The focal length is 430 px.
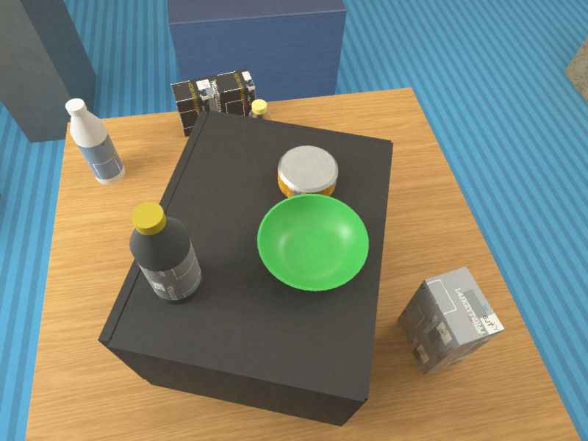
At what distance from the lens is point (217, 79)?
901 mm

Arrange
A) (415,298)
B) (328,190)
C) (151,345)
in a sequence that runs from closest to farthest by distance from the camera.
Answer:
(151,345)
(328,190)
(415,298)

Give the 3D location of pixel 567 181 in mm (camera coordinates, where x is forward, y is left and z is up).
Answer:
(2036, -1292, 183)

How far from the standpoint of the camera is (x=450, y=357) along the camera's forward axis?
61.4 centimetres

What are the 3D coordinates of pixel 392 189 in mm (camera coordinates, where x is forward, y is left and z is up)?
(885, -202, 63)

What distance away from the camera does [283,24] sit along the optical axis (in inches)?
68.28

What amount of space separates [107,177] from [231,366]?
0.534m

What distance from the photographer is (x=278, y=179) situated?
619 millimetres

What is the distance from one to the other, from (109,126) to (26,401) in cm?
107.6

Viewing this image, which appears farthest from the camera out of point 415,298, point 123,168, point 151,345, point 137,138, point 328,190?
point 137,138

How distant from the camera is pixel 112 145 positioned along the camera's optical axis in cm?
81.8

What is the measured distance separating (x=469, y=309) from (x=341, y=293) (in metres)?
0.181

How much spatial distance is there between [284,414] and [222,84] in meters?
0.638

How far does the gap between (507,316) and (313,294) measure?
1.344 ft

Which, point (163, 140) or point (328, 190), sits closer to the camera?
point (328, 190)

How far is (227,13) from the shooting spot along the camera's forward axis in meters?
1.691

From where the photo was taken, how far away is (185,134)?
0.939 metres

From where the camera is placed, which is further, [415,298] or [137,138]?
[137,138]

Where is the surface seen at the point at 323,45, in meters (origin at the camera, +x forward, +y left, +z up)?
(1.852, -0.125, 0.752)

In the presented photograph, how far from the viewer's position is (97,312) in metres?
0.726

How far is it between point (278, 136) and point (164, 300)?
1.014 feet

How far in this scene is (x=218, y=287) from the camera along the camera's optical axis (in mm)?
538
